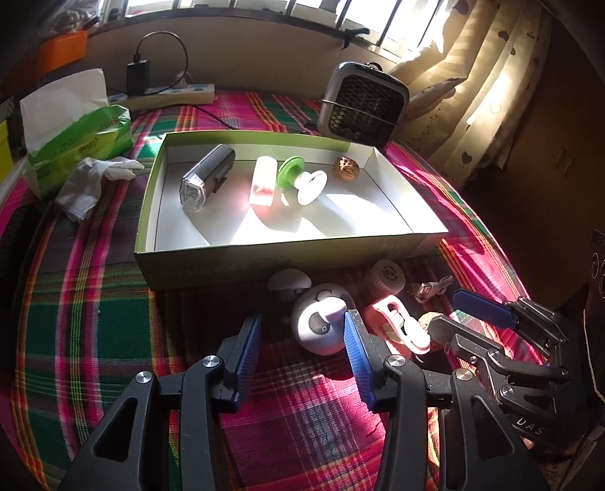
[request] Tell me how wide the pale tube is. Report lengths in inches.
[reply] 0.7 inches.
[request] whats closer to the camera the shallow green box or the grey bike light
1) the grey bike light
2) the shallow green box
[reply] 2)
[request] Distance of the power strip from the lens?
1) 11.2 inches
2) 4.5 inches
3) 7.1 inches
[reply] 1)
[request] Which of the two, the cream round cap or the pink clip, is further from the camera?
1) the cream round cap
2) the pink clip
[reply] 1)
[request] Okay, the green-and-white spool versus the small grey fan: which one's closer to the camera?
1) the small grey fan
2) the green-and-white spool
[reply] 2)
